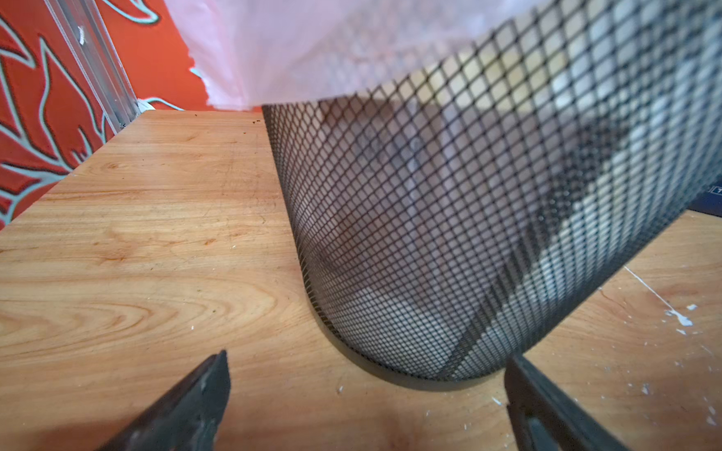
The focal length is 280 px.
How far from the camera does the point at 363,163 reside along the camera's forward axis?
0.078 m

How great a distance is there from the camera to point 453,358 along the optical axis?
141mm

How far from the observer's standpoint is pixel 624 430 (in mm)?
162

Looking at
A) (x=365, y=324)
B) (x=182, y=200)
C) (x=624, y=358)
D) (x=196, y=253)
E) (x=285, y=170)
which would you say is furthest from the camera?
(x=182, y=200)

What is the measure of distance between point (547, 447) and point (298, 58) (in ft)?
0.396

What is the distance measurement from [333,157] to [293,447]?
147 mm

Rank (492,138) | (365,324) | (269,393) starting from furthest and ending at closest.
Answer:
(269,393), (365,324), (492,138)

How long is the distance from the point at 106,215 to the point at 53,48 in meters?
0.264

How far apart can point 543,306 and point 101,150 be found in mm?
474

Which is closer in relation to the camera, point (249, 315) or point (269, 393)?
point (269, 393)

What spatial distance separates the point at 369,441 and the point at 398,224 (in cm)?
12.8

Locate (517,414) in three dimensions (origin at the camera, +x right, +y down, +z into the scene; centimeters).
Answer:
(5.0, 5.6, 9.0)

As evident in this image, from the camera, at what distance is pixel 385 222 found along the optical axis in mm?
89

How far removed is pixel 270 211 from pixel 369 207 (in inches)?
8.40

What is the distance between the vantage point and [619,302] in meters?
0.223

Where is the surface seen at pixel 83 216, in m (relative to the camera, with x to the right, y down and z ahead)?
(-0.259, -0.008, 0.262)

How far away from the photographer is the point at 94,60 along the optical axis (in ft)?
1.267

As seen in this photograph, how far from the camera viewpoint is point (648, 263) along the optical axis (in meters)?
0.253

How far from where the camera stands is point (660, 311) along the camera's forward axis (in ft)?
0.715

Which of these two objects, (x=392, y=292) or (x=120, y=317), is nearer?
(x=392, y=292)

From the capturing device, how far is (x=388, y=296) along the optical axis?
116mm

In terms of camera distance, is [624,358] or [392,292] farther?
[624,358]

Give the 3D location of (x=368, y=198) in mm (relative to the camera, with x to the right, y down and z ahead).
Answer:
(3, -8, 86)
